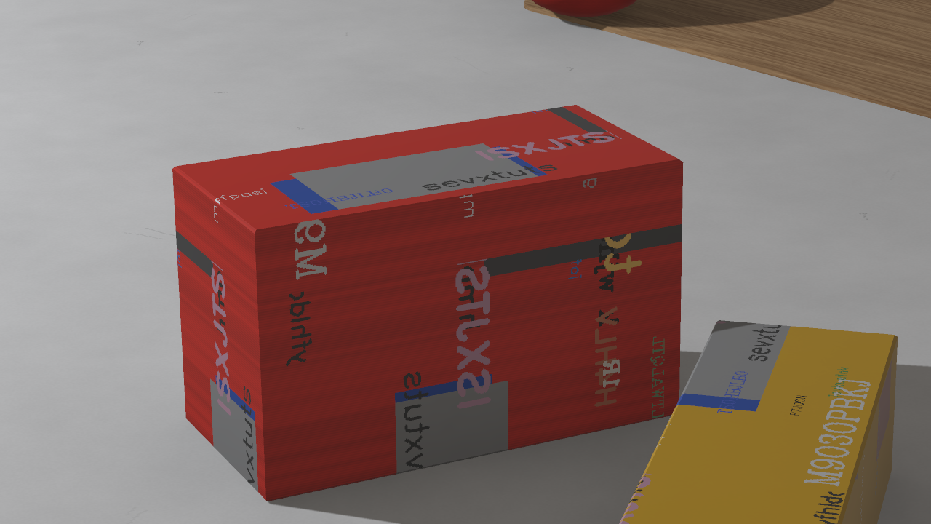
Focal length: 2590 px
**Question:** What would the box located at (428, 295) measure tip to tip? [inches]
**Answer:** 5.4 inches or so.

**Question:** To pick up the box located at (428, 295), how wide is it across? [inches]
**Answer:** My estimate is 3.7 inches.

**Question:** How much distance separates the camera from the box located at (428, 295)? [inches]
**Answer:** It's 26.5 inches away.

